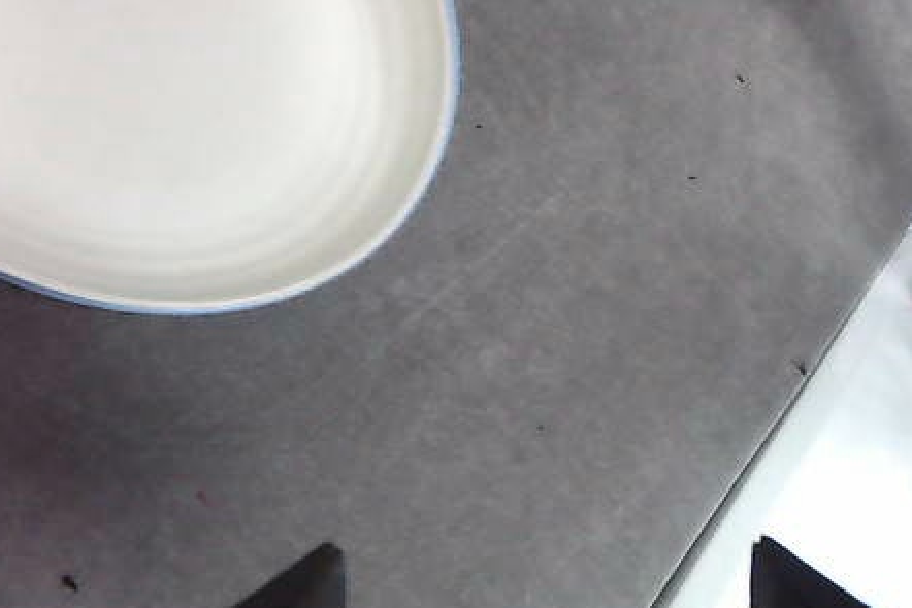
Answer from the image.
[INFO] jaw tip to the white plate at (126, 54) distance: 0.25 meters
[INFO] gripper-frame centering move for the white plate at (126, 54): 0.13 meters to the left, 0.05 meters up
